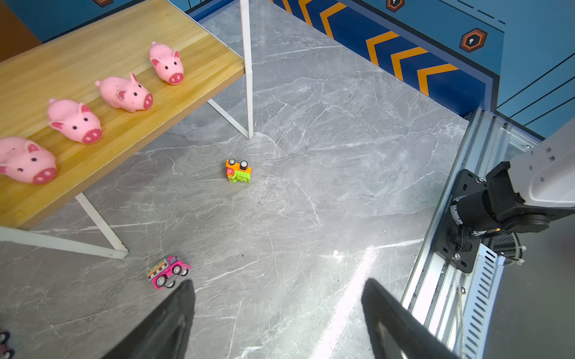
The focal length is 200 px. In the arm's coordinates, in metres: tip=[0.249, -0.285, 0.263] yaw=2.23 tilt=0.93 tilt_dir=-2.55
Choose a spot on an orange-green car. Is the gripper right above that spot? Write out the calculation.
Orange-green car: at (238, 171)
Going straight down, the gripper lands at: (263, 285)
Gap right in the image ≈ -0.051 m
Gap up in the image ≈ 0.171 m
Image right, in the arm's axes = (cos(yaw), sin(yaw)) = (cos(2.23), sin(2.23)) = (-0.612, 0.790)
Image up, in the arm's axes = (-sin(yaw), cos(yaw)) = (-0.790, -0.612)
Move = gap right * image right + gap up * image up = -0.051 * (-0.612, 0.790) + 0.171 * (-0.790, -0.612) = (-0.104, -0.145) m
New position = tip + move = (0.249, -0.285) + (-0.104, -0.145) = (0.145, -0.430) m
Distance to move = sqrt((-0.104)^2 + (-0.145)^2) = 0.178 m
Lined up (within 0.02 m)? 0.178 >= 0.02, so no
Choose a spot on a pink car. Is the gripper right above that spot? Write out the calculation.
Pink car: at (167, 271)
Going straight down, the gripper lands at: (263, 285)
Gap right in the image ≈ -0.138 m
Gap up in the image ≈ 0.017 m
Image right, in the arm's axes = (cos(yaw), sin(yaw)) = (cos(2.23), sin(2.23)) = (-0.612, 0.790)
Image up, in the arm's axes = (-sin(yaw), cos(yaw)) = (-0.790, -0.612)
Move = gap right * image right + gap up * image up = -0.138 * (-0.612, 0.790) + 0.017 * (-0.790, -0.612) = (0.071, -0.119) m
New position = tip + move = (0.249, -0.285) + (0.071, -0.119) = (0.320, -0.404) m
Distance to move = sqrt(0.071^2 + (-0.119)^2) = 0.139 m
Lined up (within 0.02 m)? 0.139 >= 0.02, so no
